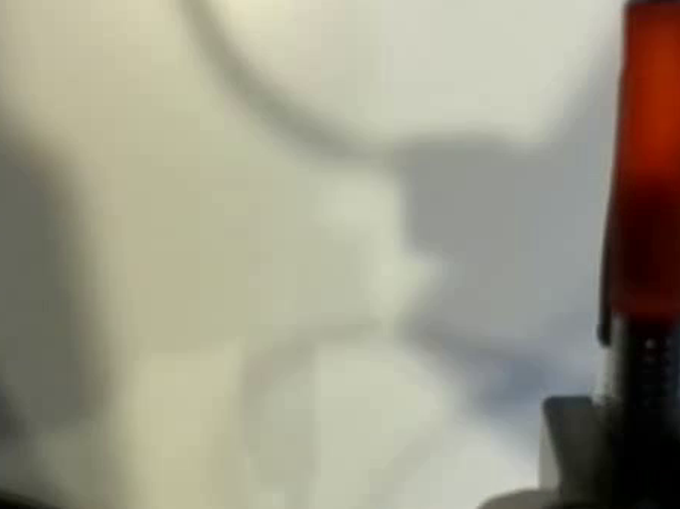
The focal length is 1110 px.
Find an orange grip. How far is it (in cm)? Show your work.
Position in the image: (664, 70)
Endpoints: (647, 319), (670, 2)
Apparent span = √((670 - 647)² + (319 - 2)²) = 318 px
Physical span ≈ 3.9 cm
Distance = focal length × physical span / apparent span = 1110 × 3.9 / 318 = 13.6 cm
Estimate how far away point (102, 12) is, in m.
0.254
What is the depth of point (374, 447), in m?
0.302
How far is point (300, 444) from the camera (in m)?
0.301
